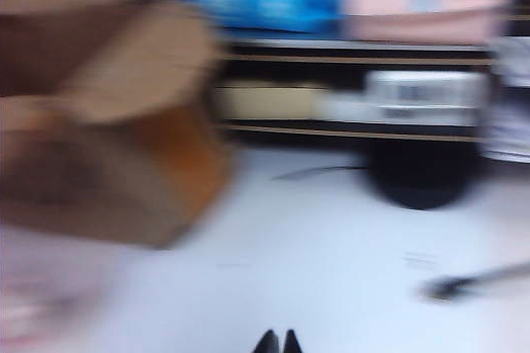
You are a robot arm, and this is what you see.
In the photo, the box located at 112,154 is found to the left of the gripper.
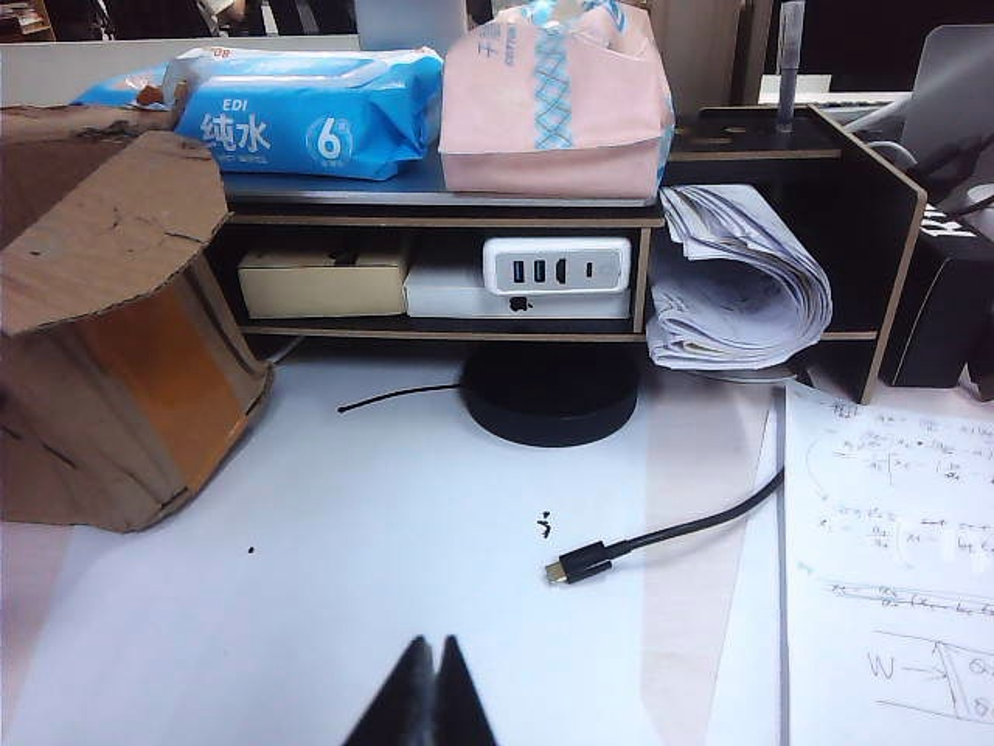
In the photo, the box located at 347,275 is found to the left of the gripper.
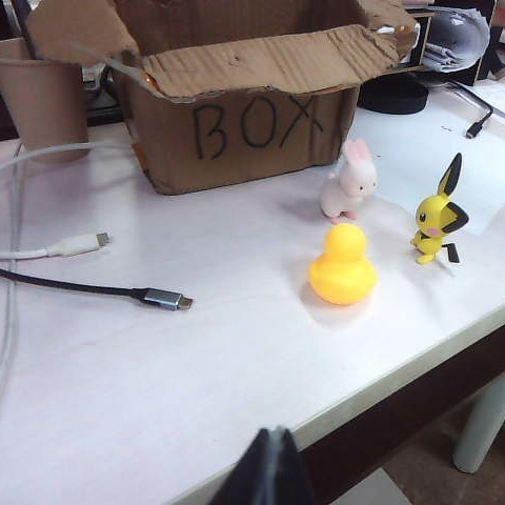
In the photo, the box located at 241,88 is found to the left of the gripper.
